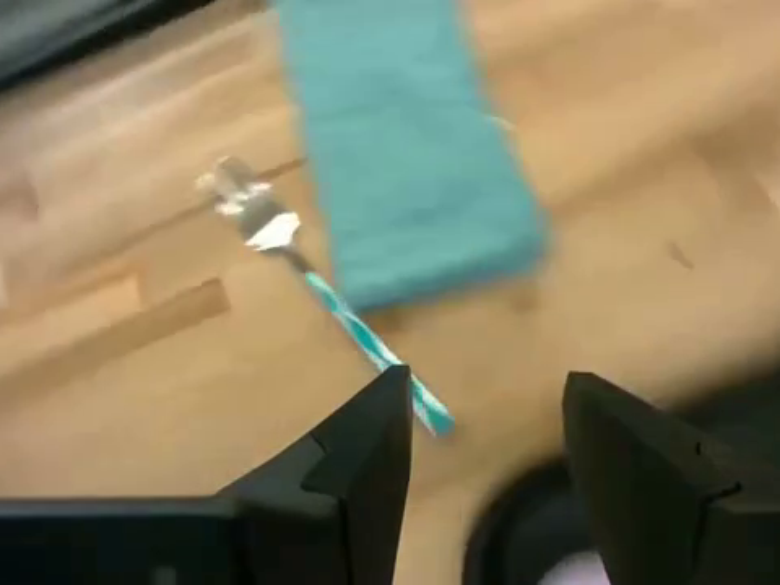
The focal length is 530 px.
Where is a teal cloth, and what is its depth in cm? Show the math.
Location: (437, 221)
Endpoints: (309, 157), (493, 115)
Size in the image = √((493 - 309)² + (157 - 115)²) = 189 px
Real size ≈ 11.9 cm
Distance = focal length × real size / size in the image = 530 × 11.9 / 189 = 33.4 cm
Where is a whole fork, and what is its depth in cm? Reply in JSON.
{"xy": [267, 221], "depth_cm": 33.2}
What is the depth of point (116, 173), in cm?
34.7
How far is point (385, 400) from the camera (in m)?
0.087
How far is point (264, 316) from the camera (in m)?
0.322
